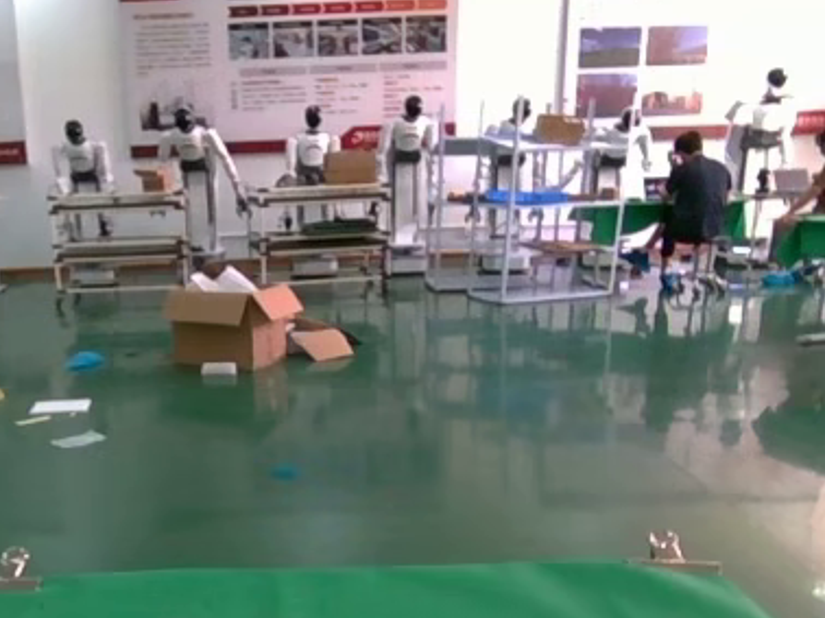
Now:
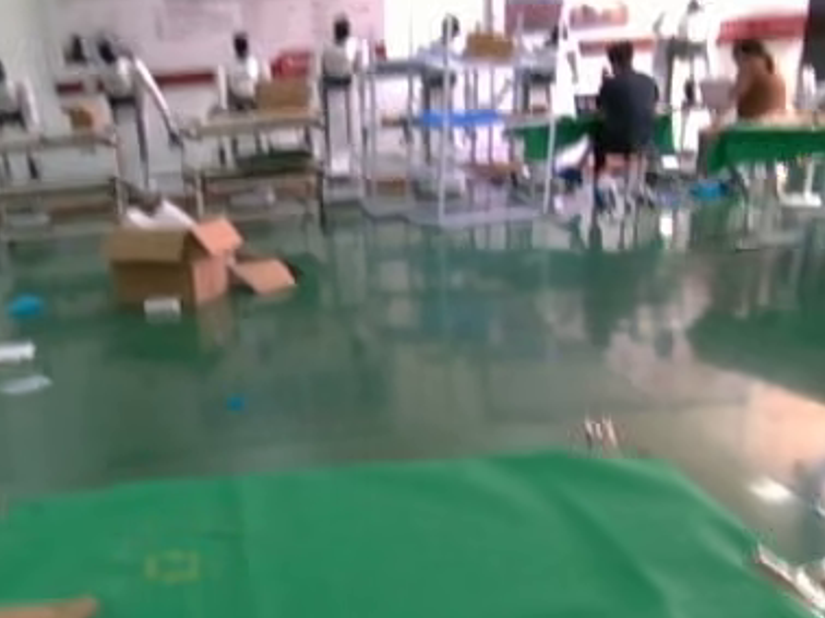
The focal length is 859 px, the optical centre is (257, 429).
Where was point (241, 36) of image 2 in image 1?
[313, 109]
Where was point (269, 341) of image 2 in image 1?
[324, 410]
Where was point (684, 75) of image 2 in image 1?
[758, 164]
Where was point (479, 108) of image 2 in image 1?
[546, 188]
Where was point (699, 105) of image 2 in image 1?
[773, 195]
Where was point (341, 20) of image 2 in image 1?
[413, 98]
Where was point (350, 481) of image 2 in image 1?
[395, 583]
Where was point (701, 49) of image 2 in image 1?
[776, 139]
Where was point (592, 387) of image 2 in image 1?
[652, 475]
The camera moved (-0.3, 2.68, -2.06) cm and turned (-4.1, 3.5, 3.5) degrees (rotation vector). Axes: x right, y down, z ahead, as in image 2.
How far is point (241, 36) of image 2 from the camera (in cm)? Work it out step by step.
Match in image 1: (313, 109)
Lens distortion: small
Without the rotation = (313, 109) rotated by (4.1, -3.5, -3.5) degrees = (239, 36)
Disparity in x = 239 - 241 = -2 px, too small to triangulate
Depth ≈ 683.8 cm
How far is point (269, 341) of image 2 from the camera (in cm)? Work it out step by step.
Match in image 1: (324, 410)
Lens distortion: small
Without the rotation = (324, 410) rotated by (4.1, -3.5, -3.5) degrees = (268, 346)
Disparity in y = 346 - 341 = 5 px, too small to triangulate
Depth ≈ 405.0 cm
